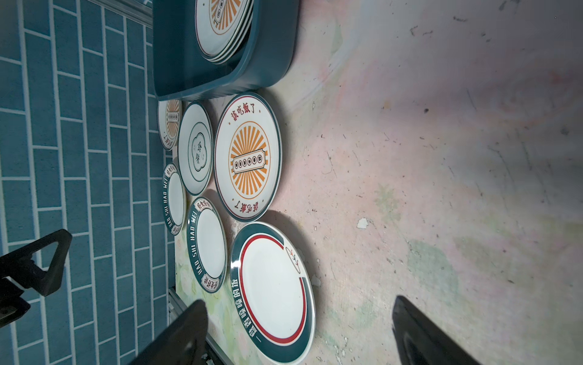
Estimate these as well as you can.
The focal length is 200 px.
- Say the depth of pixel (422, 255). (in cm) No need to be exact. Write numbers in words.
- Seventeen centimetres.
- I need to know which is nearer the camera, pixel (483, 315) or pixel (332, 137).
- Pixel (483, 315).
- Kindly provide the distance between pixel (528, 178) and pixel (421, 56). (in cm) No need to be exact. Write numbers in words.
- Eleven centimetres.
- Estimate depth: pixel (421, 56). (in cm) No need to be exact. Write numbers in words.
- Seventeen centimetres.
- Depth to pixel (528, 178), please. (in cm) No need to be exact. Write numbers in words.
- Thirteen centimetres.
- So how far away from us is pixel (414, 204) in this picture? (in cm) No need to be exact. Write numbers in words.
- Seventeen centimetres.
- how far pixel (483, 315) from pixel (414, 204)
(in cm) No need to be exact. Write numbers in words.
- Nine centimetres.
